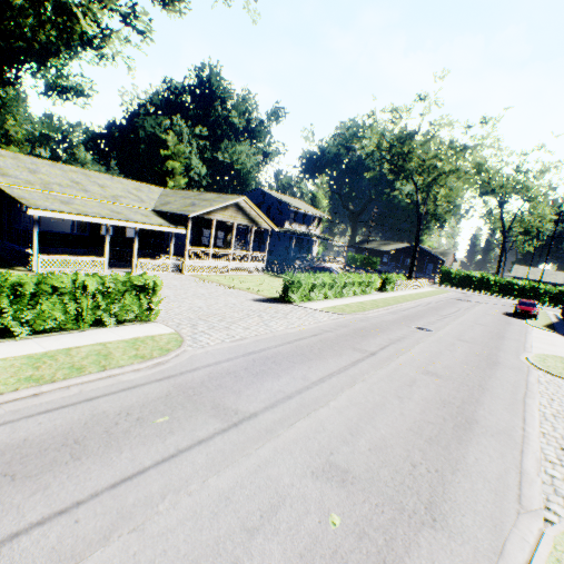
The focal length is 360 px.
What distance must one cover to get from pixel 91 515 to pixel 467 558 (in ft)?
17.4

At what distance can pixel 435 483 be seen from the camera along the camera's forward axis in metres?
6.42

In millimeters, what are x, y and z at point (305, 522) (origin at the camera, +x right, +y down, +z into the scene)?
(347, 3580, 5025)

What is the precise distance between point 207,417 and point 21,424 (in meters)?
3.38

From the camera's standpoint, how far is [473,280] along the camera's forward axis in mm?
62111

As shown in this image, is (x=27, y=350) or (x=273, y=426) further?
(x=27, y=350)

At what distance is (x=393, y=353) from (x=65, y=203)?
20535mm

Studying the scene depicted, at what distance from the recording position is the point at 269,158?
6672 cm

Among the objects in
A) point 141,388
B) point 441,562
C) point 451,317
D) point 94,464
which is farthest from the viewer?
point 451,317

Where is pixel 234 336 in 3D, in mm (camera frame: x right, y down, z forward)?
(-1841, 2135, 13536)

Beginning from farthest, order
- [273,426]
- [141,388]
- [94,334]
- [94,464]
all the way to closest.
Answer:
[94,334], [141,388], [273,426], [94,464]

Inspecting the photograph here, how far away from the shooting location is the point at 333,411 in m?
8.70

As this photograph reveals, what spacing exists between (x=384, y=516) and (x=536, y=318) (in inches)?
1401

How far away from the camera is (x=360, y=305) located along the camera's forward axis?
25594 mm

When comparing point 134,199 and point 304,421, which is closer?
point 304,421

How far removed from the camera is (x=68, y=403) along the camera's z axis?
7.23 metres

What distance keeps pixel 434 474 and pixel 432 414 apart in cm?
293

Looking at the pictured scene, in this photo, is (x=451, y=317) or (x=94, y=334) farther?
(x=451, y=317)

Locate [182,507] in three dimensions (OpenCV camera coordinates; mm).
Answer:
(-1444, 3299, 4933)

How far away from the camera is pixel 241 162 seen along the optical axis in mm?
61584

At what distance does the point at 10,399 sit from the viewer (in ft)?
22.8

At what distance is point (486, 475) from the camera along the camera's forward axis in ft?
22.7

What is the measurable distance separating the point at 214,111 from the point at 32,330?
61.7 metres
